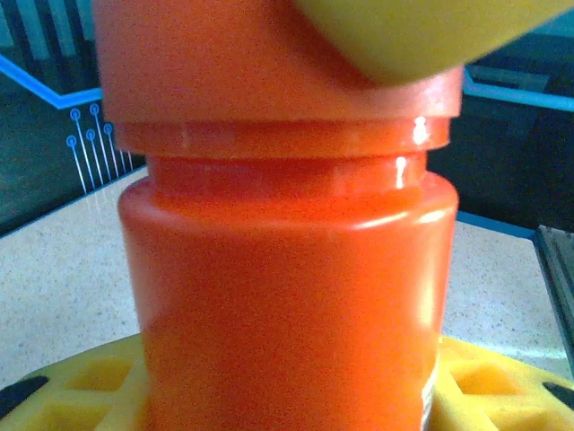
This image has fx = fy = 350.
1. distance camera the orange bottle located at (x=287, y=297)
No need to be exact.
4 centimeters.
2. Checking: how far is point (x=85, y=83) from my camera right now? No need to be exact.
56 centimeters.
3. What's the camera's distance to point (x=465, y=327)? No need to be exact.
40 centimeters.
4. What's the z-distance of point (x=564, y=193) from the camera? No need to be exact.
57 centimeters.
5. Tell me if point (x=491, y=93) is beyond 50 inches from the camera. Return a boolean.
False
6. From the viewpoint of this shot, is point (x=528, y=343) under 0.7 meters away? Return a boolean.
True
